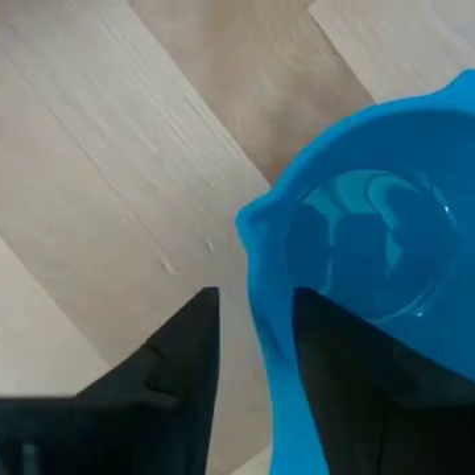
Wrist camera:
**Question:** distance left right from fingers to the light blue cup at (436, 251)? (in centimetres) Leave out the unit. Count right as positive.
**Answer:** 6.6

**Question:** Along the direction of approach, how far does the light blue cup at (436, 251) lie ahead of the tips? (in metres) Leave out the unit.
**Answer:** 0.045

